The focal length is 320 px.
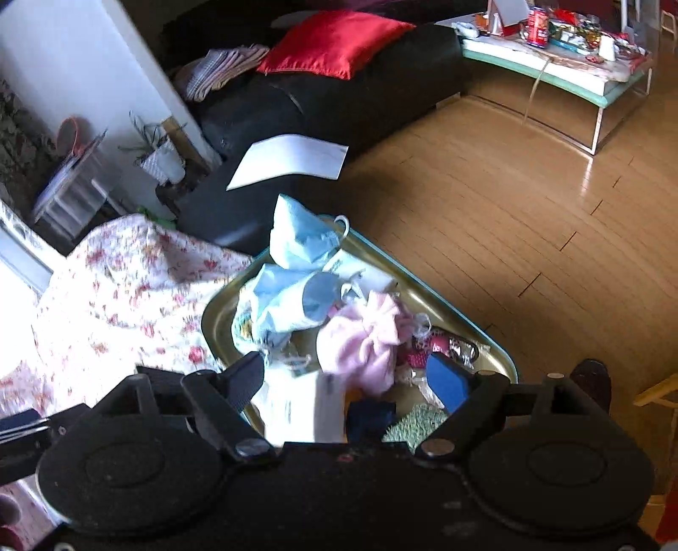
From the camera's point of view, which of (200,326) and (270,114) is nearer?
(200,326)

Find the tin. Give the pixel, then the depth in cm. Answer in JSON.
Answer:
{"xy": [452, 314], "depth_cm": 24.9}

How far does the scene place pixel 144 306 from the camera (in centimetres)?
38.8

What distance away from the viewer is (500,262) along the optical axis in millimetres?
674

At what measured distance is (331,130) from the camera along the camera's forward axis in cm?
84.8

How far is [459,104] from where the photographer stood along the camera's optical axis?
106.5 cm

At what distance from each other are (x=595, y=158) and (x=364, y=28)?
0.853 meters

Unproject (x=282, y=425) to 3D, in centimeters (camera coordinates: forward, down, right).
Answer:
(20.2, 10.1, -4.4)

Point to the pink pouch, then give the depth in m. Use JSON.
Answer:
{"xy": [360, 339], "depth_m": 0.219}

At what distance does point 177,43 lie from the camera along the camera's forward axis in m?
0.973

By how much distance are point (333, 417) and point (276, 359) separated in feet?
0.330

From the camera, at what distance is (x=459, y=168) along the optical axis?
2.856 feet

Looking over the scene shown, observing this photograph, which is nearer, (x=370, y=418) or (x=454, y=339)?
(x=370, y=418)

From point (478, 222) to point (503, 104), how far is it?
63.9 cm

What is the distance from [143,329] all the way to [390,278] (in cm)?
32.4

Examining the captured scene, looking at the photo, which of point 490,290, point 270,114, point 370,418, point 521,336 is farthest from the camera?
point 270,114

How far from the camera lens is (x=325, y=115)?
81.1cm

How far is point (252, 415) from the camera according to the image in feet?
0.821

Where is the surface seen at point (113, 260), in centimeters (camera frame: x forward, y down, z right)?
(47.9, -3.8, -43.6)
